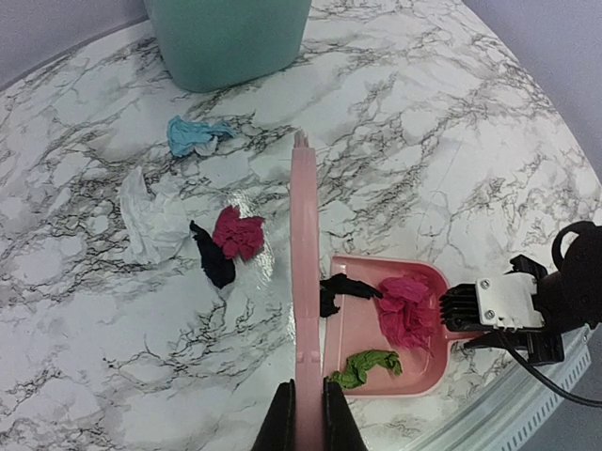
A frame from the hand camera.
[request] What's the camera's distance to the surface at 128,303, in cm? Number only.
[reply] 28.3
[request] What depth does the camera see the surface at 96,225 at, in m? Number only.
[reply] 0.300
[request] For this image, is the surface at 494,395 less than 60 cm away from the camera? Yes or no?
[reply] yes
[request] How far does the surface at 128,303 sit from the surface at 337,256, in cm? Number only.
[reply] 22.2
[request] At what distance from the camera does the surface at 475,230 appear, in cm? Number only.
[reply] 36.4
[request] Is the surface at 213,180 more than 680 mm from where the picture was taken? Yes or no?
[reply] no
